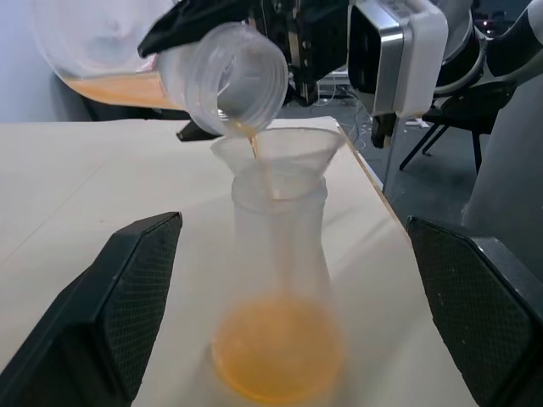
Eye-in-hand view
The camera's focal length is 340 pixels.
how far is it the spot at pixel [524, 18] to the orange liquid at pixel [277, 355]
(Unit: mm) Somewhere around 337 mm.
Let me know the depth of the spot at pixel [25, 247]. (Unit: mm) I'd estimate 305 mm.
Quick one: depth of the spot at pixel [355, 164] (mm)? 445 mm, roughly.
